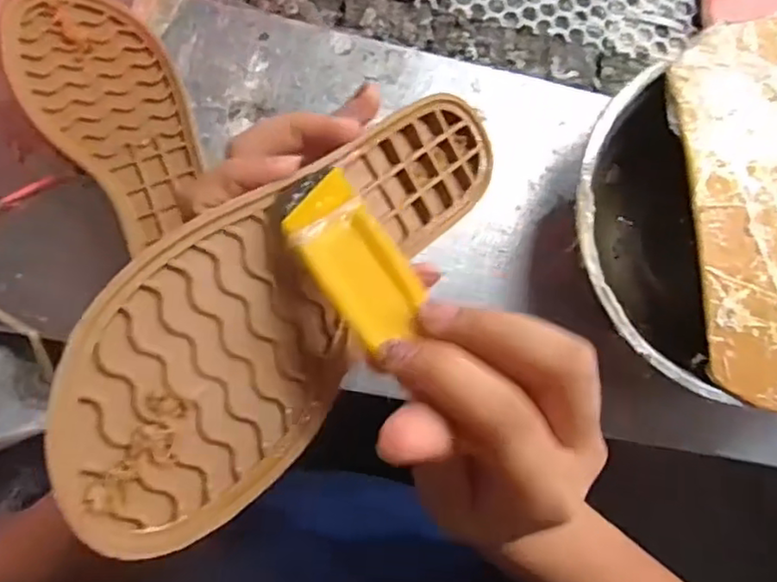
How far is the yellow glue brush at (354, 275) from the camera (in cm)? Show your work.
Edges: (304, 191), (409, 339)
True size across the line of sight ≈ 6.5 cm
Size in the image = sqrt((409 - 304)^2 + (339 - 191)^2) = 181 px
Focal length ≈ 630 px
Distance = focal length * true size / size in the image = 630 * 6.5 / 181 = 22.6 cm
